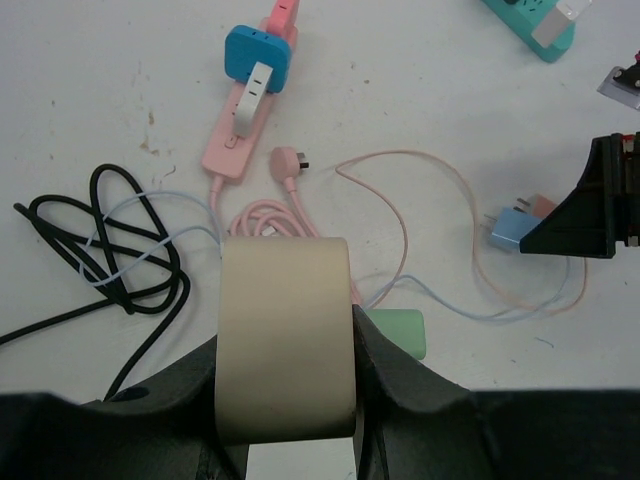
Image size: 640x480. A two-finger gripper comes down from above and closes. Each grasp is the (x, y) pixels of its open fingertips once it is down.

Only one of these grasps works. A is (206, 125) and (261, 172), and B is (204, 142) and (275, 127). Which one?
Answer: A

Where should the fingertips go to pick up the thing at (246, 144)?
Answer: [[207, 125], [266, 163]]

